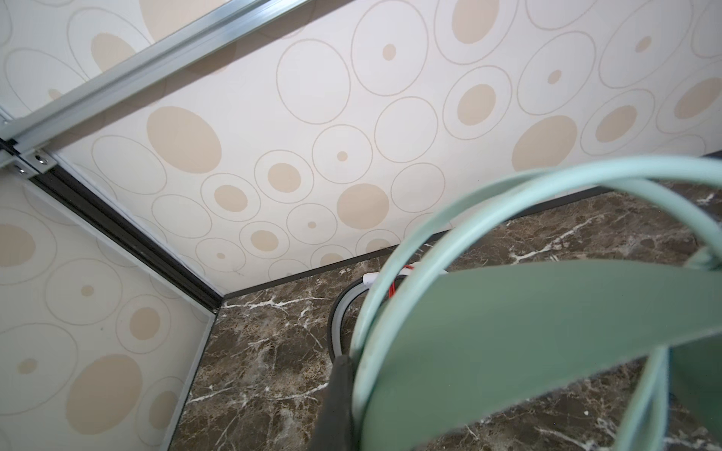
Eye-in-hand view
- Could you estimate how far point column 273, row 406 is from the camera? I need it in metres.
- 0.404 m
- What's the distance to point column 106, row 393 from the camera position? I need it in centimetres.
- 40.7 cm
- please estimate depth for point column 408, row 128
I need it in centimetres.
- 41.1 cm
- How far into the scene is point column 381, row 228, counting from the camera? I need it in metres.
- 0.540 m
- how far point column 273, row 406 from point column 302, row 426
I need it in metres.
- 0.064 m
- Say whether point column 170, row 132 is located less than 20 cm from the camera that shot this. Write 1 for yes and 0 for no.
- 0
